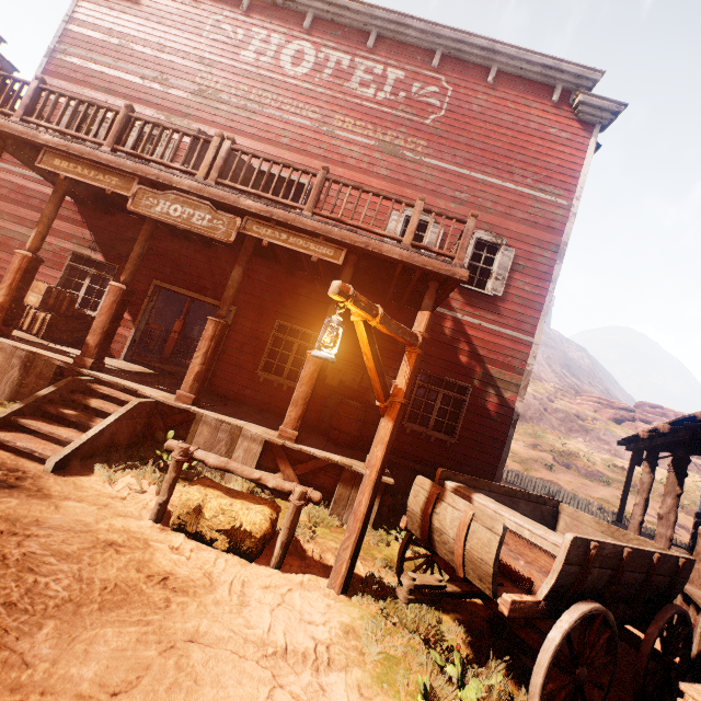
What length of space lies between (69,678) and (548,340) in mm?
83594

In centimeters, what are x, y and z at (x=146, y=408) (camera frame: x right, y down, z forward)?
(-346, 97, 594)

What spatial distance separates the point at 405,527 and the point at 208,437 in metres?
3.82

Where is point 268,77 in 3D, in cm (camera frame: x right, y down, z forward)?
(-239, -801, 1027)

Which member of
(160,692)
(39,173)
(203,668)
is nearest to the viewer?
(160,692)

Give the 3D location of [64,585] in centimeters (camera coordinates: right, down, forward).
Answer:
(-225, 185, 275)

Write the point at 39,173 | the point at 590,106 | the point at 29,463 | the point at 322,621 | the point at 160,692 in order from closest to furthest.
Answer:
1. the point at 160,692
2. the point at 322,621
3. the point at 29,463
4. the point at 39,173
5. the point at 590,106

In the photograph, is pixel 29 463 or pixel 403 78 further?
pixel 403 78

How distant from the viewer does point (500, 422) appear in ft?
29.4

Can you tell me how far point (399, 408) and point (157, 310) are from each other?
63.1 feet

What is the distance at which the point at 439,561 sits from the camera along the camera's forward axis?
14.2ft

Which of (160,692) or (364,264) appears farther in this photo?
(364,264)

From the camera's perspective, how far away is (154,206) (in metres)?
6.30

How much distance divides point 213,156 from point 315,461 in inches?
233

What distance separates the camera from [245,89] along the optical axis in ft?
33.6

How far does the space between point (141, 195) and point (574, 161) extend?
35.9ft

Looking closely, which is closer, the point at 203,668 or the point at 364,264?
the point at 203,668

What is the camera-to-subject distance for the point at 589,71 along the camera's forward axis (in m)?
9.84

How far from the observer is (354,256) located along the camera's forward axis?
6715mm

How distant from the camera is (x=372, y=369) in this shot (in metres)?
3.93

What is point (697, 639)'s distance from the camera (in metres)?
4.89

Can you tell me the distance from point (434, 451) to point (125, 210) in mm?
10480

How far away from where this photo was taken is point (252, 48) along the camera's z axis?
10.4 metres
